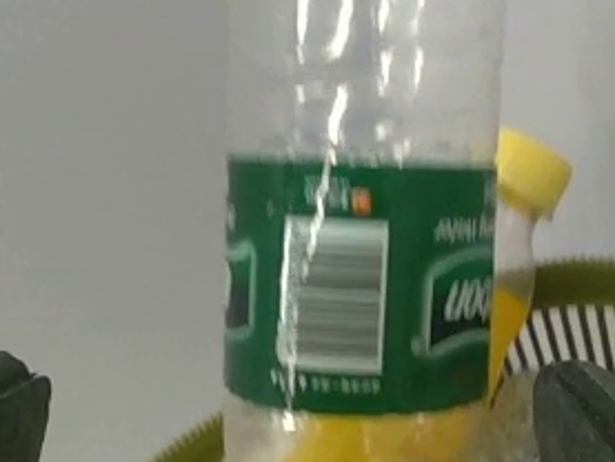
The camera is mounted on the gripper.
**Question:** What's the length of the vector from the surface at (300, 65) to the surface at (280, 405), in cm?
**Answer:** approximately 7.3 cm

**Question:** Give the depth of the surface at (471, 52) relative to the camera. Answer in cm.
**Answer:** approximately 21.1 cm

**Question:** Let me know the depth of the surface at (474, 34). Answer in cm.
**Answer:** approximately 21.2 cm

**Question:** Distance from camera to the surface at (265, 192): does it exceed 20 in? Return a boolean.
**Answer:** false

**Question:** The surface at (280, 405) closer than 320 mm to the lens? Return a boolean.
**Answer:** true

